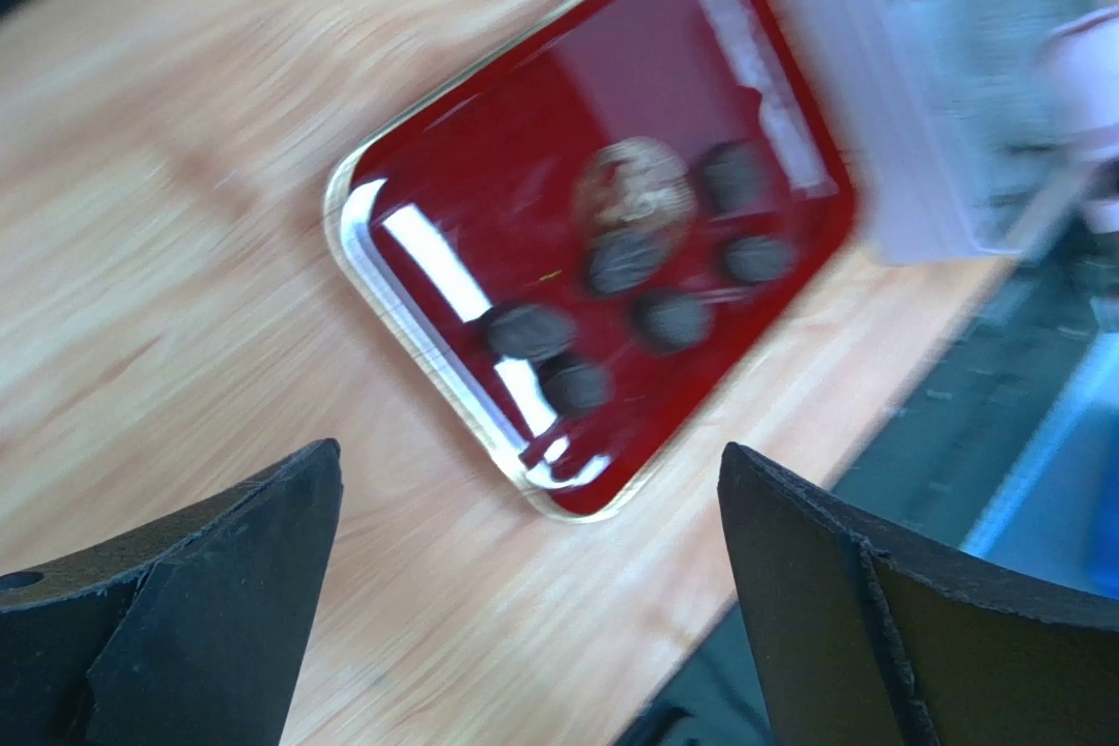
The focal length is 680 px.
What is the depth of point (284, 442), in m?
0.233
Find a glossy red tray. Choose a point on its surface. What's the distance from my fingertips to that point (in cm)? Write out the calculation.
Where the fingertips would meet: at (529, 465), depth ≈ 14.9 cm
Glossy red tray: at (515, 171), depth ≈ 26.8 cm
Ahead = object depth - fingertip depth = 26.8 - 14.9 = 11.9 cm
Right of the fingertips ≈ -0.6 cm
Down from the fingertips ≈ -10.2 cm
Total distance = √(ahead² + right² + down²) = √(11.9² + (-0.6)² + (-10.2)²) = 15.7 cm
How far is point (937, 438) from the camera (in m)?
0.406
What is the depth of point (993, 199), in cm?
37.3
